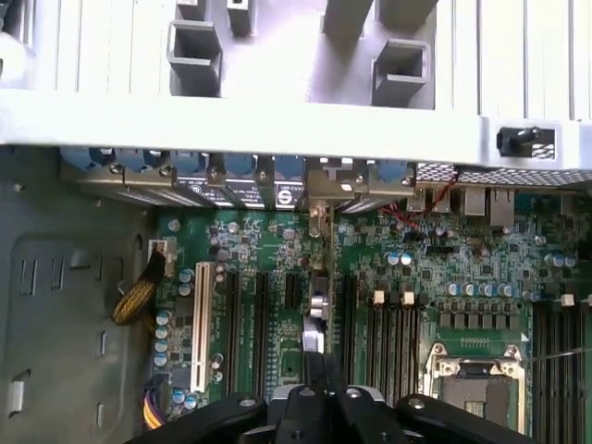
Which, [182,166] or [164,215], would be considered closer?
[182,166]

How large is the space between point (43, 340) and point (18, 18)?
271 millimetres

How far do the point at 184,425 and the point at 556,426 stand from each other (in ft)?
0.973

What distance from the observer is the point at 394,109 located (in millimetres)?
113

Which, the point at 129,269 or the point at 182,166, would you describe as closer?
the point at 182,166

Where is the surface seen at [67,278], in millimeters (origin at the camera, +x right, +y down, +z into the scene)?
(-101, 23, 161)

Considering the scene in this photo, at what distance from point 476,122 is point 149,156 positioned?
0.390 ft

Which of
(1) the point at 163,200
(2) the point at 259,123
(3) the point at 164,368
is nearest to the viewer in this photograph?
(2) the point at 259,123

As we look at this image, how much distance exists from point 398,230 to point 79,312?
0.205m

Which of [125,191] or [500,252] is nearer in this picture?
[125,191]

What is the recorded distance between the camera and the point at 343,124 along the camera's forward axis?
4.43 inches

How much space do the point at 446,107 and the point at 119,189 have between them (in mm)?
258

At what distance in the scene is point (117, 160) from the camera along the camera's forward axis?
0.148 m

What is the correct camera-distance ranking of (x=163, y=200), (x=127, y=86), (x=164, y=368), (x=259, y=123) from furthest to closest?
(x=127, y=86) → (x=164, y=368) → (x=163, y=200) → (x=259, y=123)

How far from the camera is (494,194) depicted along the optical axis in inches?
9.45

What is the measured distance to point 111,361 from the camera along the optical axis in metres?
0.206

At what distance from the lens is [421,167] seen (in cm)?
15.8

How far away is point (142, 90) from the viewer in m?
0.285

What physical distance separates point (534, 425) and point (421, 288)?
13.1 cm

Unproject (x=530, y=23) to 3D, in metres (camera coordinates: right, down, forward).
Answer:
(0.200, -0.173, 0.307)

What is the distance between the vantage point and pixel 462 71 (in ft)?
0.987

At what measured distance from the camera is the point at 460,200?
0.820 ft

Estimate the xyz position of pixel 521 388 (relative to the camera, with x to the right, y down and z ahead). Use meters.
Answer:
(0.166, 0.119, 0.264)
